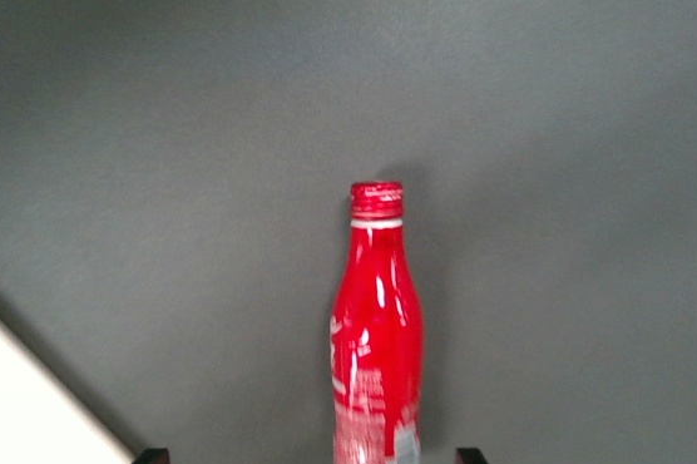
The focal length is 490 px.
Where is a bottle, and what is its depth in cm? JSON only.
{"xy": [375, 325], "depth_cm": 24.6}
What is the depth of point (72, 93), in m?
0.262
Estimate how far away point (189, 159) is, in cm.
27.0
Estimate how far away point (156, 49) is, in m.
0.256
